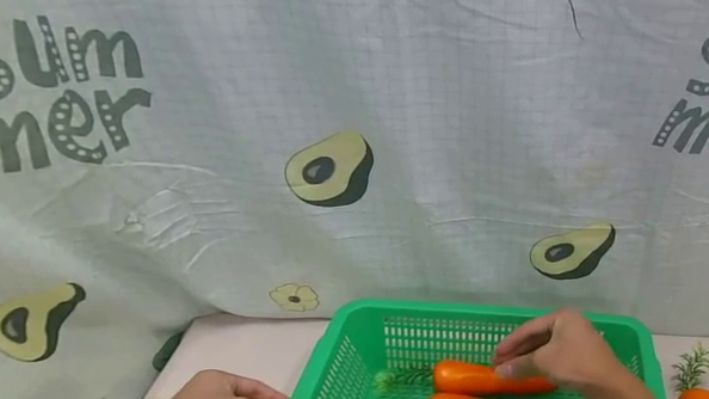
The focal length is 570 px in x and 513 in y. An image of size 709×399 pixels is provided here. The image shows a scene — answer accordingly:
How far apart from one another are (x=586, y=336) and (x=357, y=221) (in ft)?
0.92

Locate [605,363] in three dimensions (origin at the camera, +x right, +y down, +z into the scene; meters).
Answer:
(0.205, 0.153, 0.437)

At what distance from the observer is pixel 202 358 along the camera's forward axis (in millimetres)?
725

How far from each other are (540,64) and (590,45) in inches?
1.78

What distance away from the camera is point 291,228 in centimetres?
65.6

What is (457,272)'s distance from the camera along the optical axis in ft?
2.11

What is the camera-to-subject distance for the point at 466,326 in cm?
62.5

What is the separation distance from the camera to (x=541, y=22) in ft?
1.52

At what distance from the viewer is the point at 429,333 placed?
2.091 feet

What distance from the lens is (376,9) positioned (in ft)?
1.56

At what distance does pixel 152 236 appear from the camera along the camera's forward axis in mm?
639

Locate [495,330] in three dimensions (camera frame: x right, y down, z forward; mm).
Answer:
(153, 163, 619)

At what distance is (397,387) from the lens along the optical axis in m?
0.63

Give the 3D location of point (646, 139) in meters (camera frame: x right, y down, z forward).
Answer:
(0.269, -0.066, 0.497)
